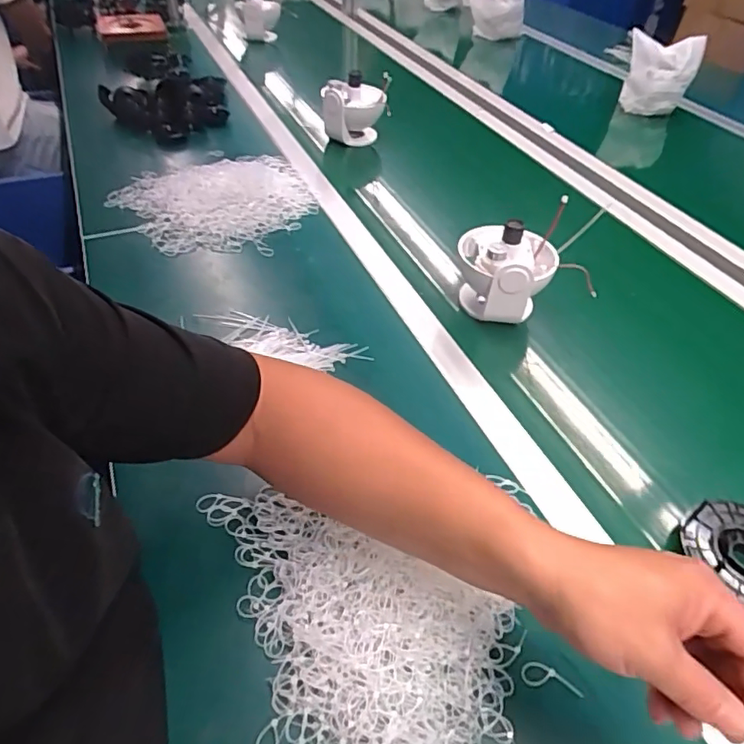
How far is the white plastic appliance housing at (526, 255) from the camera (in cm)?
68.5
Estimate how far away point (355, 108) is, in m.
0.989
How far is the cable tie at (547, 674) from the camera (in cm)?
39.3
